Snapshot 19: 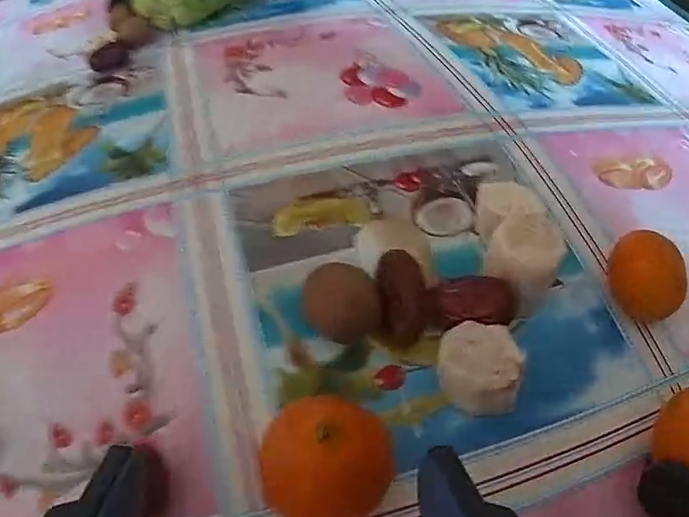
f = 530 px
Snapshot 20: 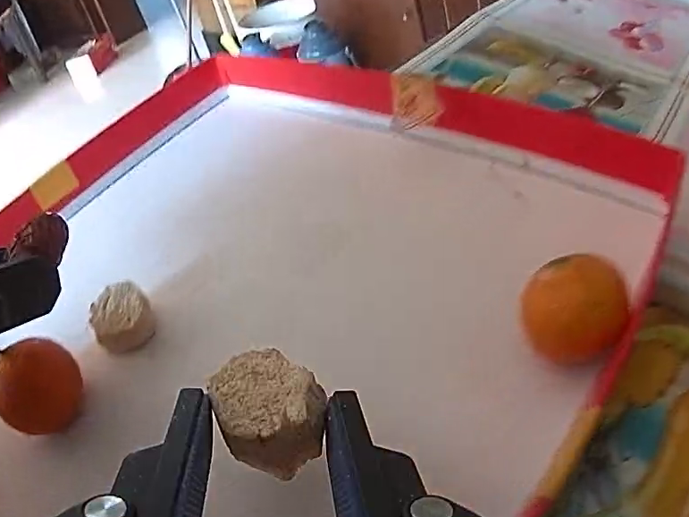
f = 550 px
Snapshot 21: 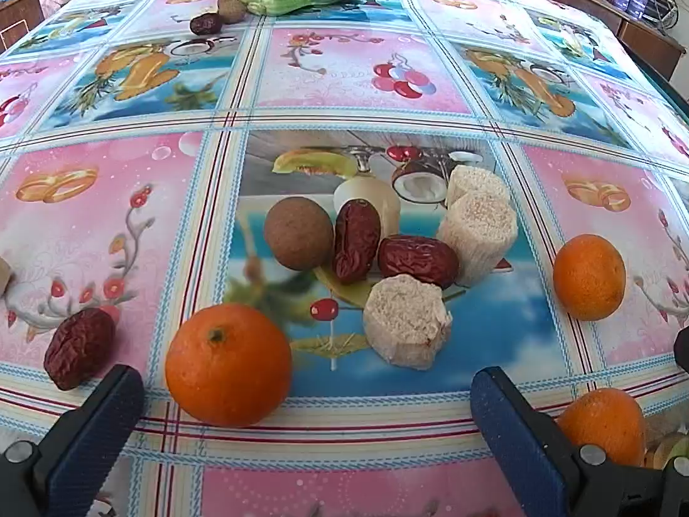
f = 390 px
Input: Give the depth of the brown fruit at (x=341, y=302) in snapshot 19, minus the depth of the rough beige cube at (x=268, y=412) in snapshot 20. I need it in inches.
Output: 1.5 in
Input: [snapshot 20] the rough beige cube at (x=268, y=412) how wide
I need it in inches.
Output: 0.9 in
